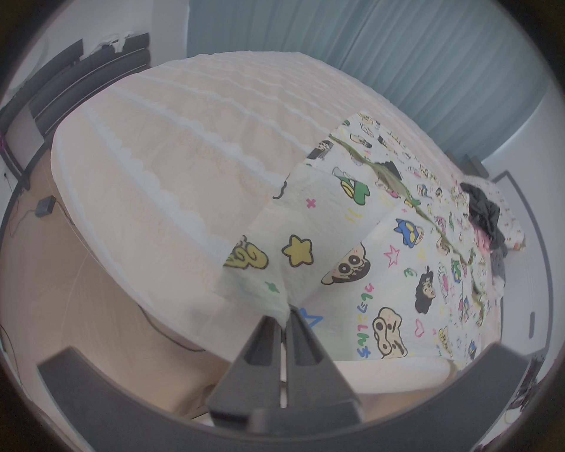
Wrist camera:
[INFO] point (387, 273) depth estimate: 123 mm
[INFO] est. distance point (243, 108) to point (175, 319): 253 mm
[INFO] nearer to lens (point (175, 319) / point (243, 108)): Point (175, 319)
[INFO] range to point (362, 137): 240 mm
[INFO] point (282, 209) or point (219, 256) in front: Point (219, 256)
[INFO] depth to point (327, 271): 110 mm
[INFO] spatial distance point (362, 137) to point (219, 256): 300 mm
